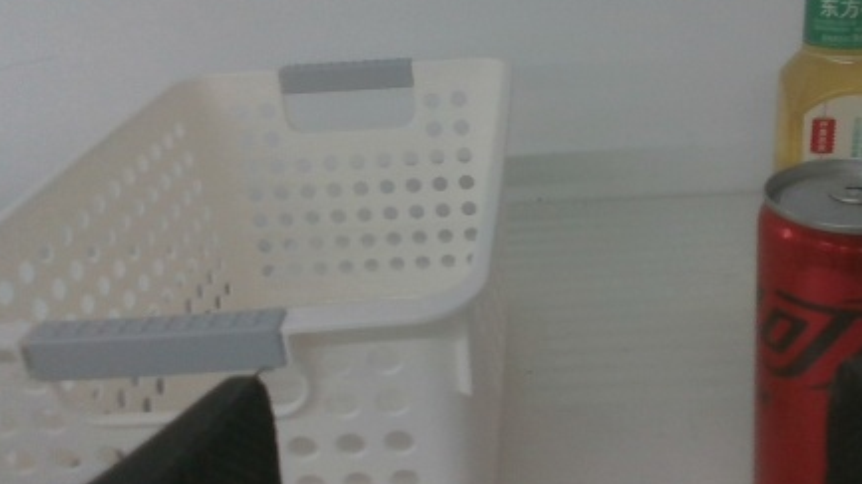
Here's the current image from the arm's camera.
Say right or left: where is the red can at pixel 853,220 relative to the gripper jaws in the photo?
right
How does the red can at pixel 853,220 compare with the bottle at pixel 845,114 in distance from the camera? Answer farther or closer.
closer
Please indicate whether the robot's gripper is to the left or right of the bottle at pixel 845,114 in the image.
left
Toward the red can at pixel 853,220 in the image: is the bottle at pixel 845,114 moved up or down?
down
